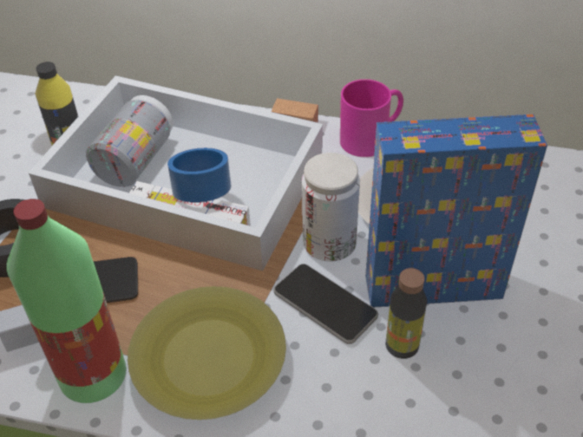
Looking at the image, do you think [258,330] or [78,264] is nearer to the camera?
[78,264]

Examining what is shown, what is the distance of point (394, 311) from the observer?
969 millimetres

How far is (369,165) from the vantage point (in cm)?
129.0

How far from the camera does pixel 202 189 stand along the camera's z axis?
45.00 inches

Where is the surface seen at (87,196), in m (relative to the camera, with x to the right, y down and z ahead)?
(-0.306, -0.033, 1.169)

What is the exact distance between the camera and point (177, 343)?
41.28 inches

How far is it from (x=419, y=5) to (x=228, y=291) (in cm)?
70.1

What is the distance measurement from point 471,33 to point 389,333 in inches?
27.96

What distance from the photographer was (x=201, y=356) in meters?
1.033

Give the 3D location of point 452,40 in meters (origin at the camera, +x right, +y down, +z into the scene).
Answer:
(0.310, -0.343, 1.484)

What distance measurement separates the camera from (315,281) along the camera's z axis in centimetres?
111.2

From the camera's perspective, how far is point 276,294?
1101 mm

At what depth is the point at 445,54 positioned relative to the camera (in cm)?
151.0

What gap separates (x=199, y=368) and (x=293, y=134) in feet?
1.422

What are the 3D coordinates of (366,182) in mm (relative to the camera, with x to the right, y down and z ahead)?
(120, -58, 1238)

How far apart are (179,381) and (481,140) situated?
48.7 centimetres

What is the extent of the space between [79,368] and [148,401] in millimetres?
95

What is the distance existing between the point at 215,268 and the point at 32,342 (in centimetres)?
27.0

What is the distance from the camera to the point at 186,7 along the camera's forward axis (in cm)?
157.4
